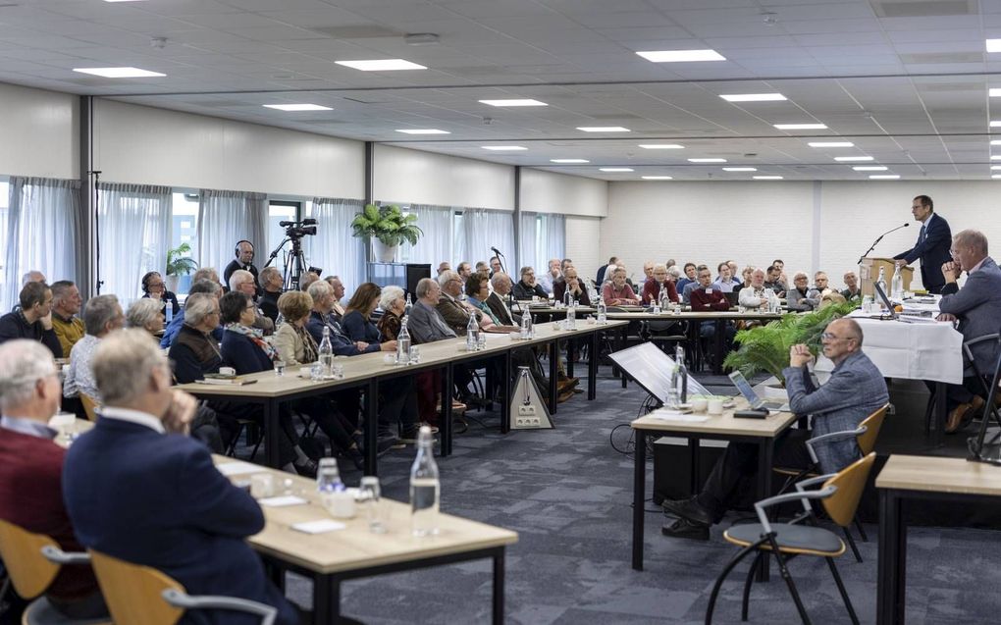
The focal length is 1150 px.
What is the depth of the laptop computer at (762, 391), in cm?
627.3
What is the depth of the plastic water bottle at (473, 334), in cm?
922.7
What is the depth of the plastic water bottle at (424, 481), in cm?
334.2
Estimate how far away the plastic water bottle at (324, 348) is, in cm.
704.3
